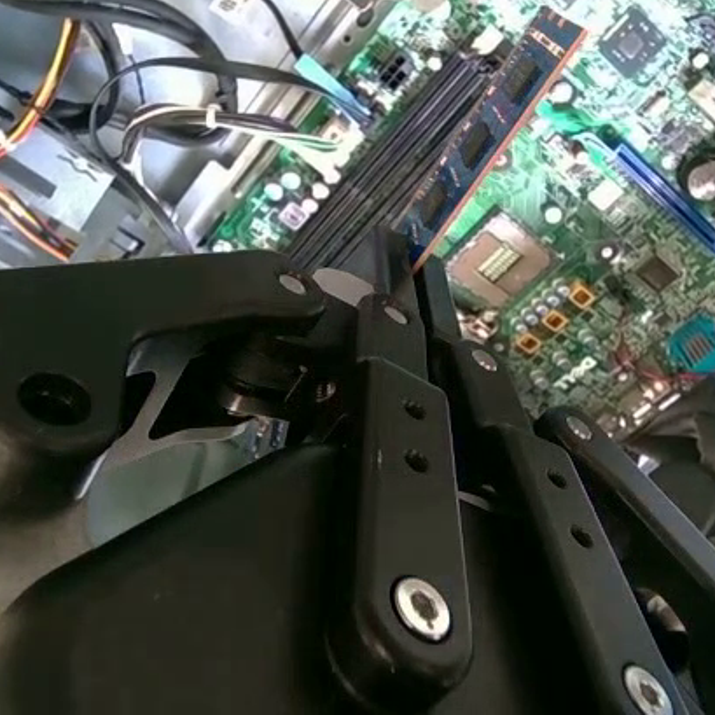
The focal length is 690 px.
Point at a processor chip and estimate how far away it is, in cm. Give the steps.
Pixel: (500, 259)
Edges: (468, 290), (526, 232)
Size in the image = sqrt((526 - 468)**2 + (290 - 232)**2) = 82 px
Physical size ~ 4.1 cm
Depth = focal length * physical size / size in the image = 690 * 4.1 / 82 = 34.5 cm
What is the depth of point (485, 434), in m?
0.10
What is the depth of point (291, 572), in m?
0.07
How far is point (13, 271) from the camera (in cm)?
8.1
